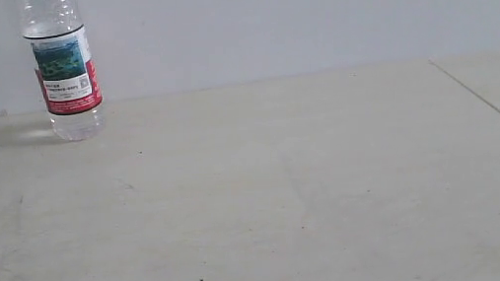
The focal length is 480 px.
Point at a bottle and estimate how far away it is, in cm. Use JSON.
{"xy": [52, 28], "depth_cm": 52.5}
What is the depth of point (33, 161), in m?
0.568
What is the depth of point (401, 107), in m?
0.589
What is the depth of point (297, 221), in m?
0.426
